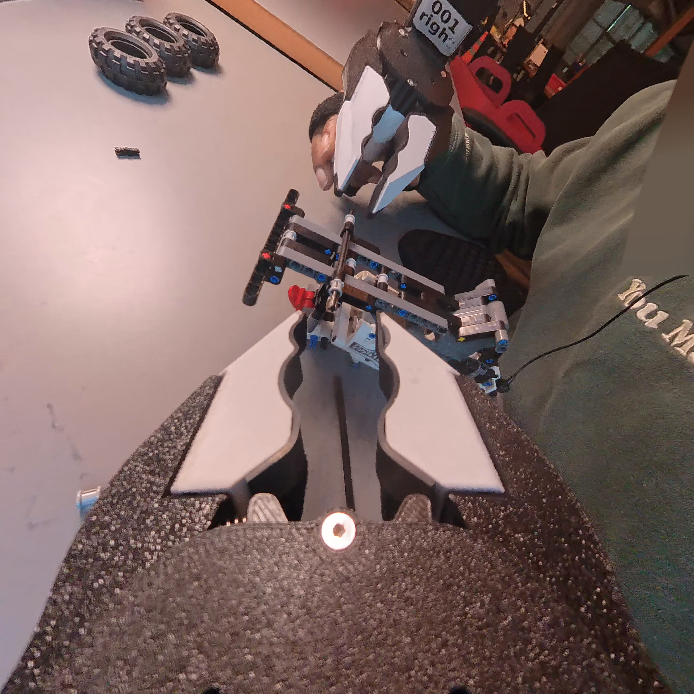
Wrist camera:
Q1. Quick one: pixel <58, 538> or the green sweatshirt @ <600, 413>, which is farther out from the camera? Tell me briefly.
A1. Probably the green sweatshirt @ <600, 413>.

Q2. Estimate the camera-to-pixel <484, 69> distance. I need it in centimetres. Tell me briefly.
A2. Pixel <484, 69> sits about 103.3 centimeters away.

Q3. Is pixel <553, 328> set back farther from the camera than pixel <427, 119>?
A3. Yes.

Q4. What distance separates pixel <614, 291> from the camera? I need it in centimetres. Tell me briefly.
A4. Close to 23.9 centimeters.

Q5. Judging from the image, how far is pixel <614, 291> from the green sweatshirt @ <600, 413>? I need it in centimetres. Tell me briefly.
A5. roughly 10.1 centimeters

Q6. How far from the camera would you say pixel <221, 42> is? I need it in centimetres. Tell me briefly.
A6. The camera is 39.2 centimeters from pixel <221, 42>.

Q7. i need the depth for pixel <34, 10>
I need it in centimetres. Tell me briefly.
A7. It's about 26.0 centimeters away.

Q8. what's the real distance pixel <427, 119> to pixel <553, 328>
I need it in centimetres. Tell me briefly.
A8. roughly 21.7 centimeters

